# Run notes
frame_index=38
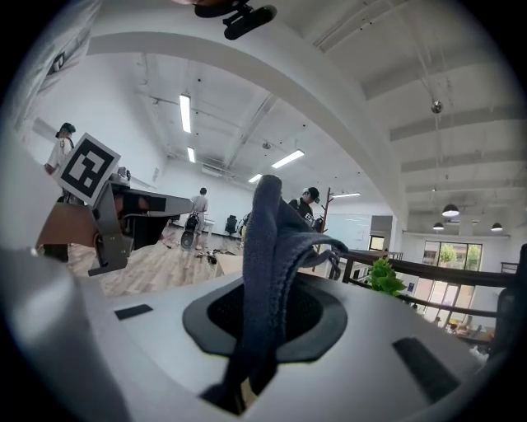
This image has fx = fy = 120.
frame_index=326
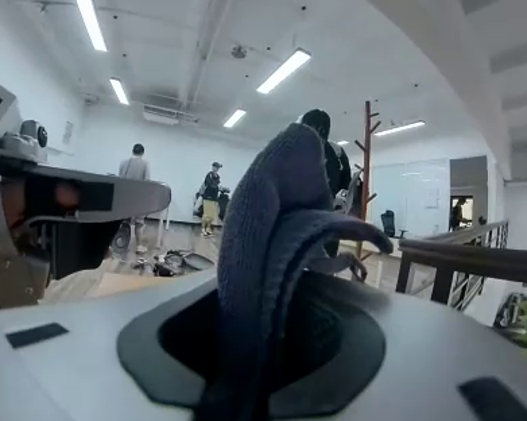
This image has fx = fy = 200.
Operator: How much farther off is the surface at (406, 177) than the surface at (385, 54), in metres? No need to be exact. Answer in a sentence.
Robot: The surface at (406, 177) is 1.9 metres farther back.
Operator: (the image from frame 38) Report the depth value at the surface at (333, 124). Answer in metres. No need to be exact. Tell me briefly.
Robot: Approximately 1.0 metres.
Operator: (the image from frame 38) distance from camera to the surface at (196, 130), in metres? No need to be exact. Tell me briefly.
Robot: Approximately 3.2 metres.
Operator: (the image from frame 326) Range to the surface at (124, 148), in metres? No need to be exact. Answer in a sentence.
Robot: The depth is 4.4 metres.
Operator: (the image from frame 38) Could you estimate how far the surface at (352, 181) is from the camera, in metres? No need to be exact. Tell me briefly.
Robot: 4.7 metres from the camera.
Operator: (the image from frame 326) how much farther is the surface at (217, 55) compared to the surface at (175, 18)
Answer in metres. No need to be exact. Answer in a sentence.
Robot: Depth difference is 1.0 metres.
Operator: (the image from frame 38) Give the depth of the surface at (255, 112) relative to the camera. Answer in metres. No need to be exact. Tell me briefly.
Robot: Around 2.4 metres.
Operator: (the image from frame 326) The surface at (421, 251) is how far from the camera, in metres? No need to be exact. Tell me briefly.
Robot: 0.6 metres, roughly.
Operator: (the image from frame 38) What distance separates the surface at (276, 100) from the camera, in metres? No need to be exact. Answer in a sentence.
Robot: The camera is 2.0 metres from the surface at (276, 100).
